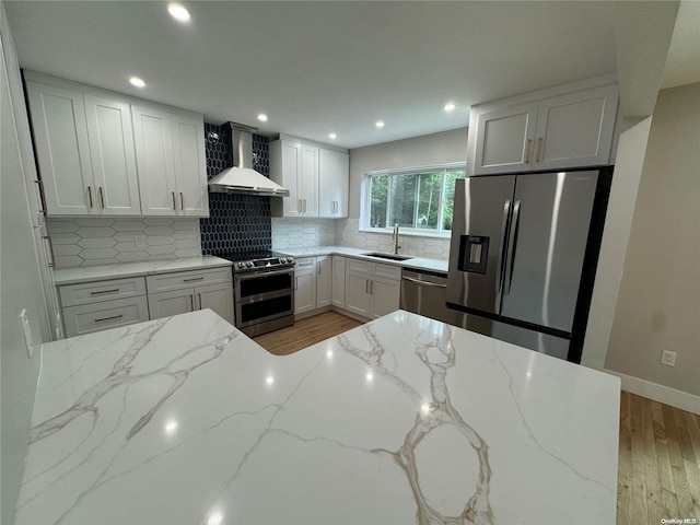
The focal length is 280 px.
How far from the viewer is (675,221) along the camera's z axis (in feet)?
6.79

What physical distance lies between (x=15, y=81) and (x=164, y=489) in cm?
217

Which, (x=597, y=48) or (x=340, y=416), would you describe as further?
(x=597, y=48)

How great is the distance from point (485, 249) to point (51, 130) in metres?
3.44

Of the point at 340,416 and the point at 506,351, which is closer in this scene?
the point at 340,416

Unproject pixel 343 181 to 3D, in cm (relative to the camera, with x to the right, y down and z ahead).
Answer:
(-9, -122, 418)

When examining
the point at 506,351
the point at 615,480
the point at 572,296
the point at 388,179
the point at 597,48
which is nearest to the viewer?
the point at 615,480

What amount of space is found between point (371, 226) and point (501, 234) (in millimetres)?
2304

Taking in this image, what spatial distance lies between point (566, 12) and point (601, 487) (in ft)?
6.00

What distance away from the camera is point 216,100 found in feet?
7.88

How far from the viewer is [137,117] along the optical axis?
7.95 feet

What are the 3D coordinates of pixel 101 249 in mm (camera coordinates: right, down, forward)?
(-2294, -116, 2578)

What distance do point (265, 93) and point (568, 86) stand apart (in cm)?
224

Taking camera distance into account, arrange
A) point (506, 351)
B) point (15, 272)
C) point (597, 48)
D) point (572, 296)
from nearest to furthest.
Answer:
point (15, 272)
point (506, 351)
point (597, 48)
point (572, 296)

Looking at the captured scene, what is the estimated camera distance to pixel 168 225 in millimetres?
2930

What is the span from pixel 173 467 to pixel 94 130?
279 centimetres

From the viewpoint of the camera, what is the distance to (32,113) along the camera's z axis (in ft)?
6.51

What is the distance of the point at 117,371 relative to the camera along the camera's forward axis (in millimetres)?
900

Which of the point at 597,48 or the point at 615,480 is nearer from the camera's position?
the point at 615,480

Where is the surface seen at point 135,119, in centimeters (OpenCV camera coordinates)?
(-186, -123, 241)

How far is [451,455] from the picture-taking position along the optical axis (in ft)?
1.97

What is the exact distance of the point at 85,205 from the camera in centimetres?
226

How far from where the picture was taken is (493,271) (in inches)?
88.4
